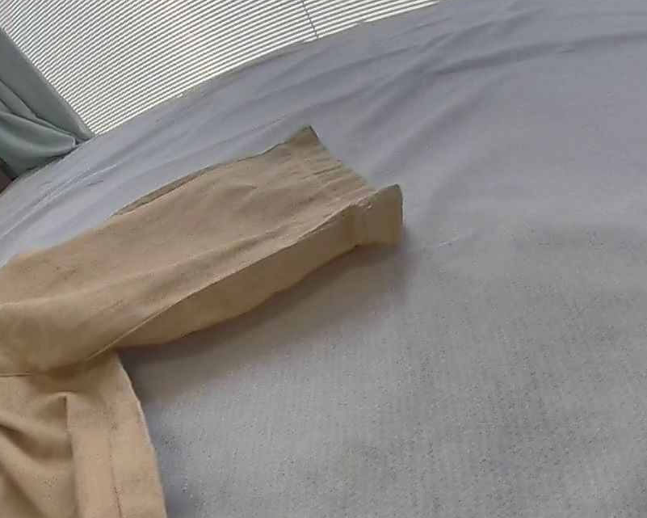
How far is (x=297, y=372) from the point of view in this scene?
0.164 metres

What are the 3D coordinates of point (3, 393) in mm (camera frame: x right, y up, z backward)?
(-179, -68, -182)

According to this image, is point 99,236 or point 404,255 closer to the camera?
point 404,255

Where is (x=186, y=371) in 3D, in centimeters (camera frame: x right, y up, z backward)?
(-6.0, -5.0, -18.0)

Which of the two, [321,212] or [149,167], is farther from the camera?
[149,167]

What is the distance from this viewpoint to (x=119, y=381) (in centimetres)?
16.5

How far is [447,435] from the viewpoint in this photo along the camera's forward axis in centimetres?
12.7

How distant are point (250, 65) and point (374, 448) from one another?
1.014 metres

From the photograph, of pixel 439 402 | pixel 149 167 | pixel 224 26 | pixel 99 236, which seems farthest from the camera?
pixel 224 26

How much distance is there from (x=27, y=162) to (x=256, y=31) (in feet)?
2.532

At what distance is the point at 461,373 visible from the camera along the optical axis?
0.477 feet

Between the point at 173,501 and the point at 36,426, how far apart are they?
0.087 metres

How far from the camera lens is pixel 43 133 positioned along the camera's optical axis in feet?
3.558

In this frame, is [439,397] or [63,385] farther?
[63,385]

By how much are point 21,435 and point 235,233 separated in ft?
0.577

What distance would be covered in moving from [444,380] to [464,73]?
37.1cm

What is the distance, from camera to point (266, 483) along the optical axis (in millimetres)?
126

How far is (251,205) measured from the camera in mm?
289

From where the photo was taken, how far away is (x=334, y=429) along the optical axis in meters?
0.138

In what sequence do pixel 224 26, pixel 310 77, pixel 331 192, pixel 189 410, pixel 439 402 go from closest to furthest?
pixel 439 402, pixel 189 410, pixel 331 192, pixel 310 77, pixel 224 26

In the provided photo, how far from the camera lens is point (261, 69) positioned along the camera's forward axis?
0.886 meters

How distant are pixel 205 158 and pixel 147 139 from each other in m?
0.327

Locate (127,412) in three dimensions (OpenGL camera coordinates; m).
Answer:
(-0.076, -0.059, -0.146)
